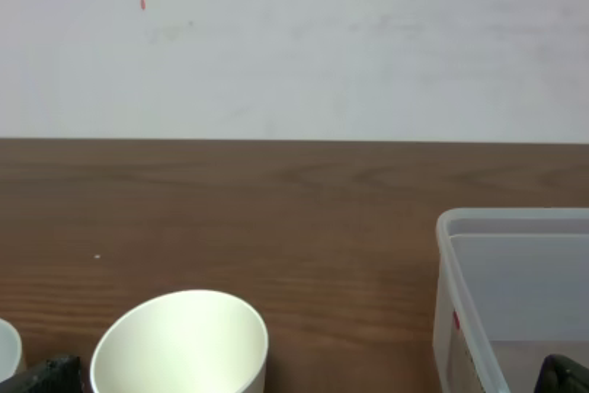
L/R offset to the white cup at x=178, y=364 from the tips? Answer in centimeters.
Left by 6.5 centimetres

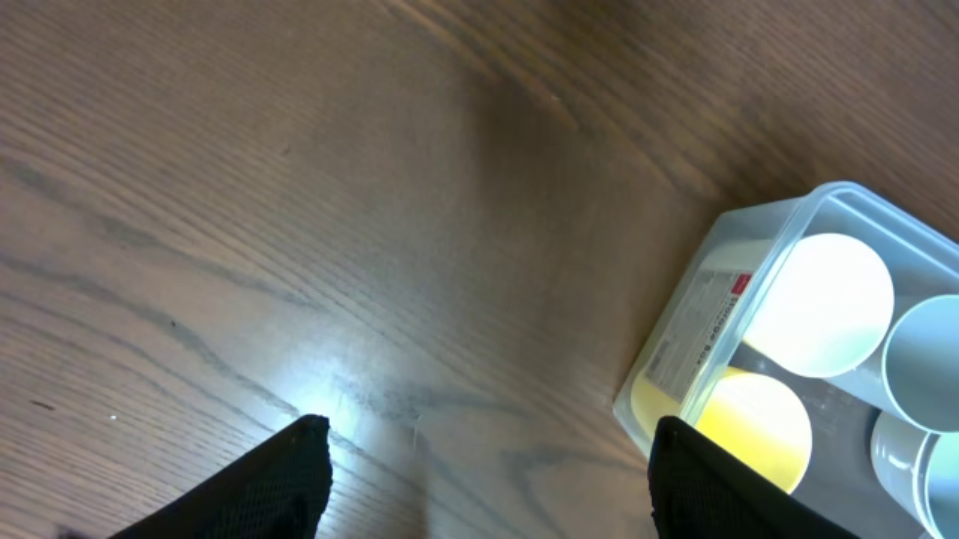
L/R offset to the yellow cup at x=754, y=419 from the tips? Answer in centimeters.
Right by 14.4 centimetres

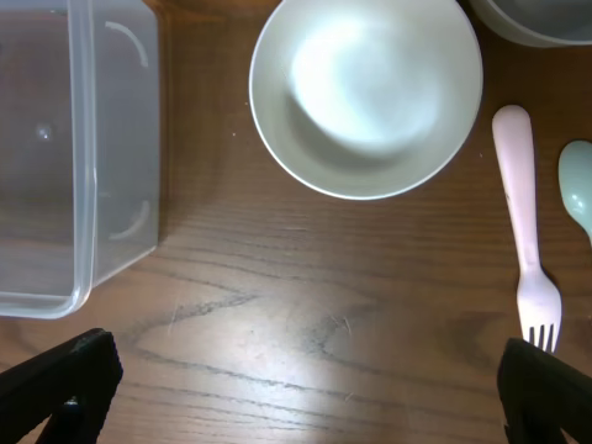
L/R offset to the pale green spoon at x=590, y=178 from the tips? Answer in centimeters.
Right by 16.9 centimetres

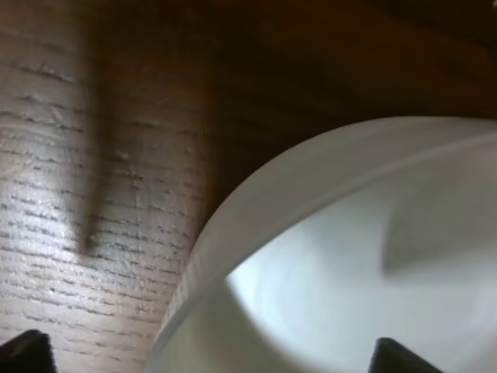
L/R offset to the white bowl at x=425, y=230 from the tips? Answer in centimeters.
Right by 5.9 centimetres

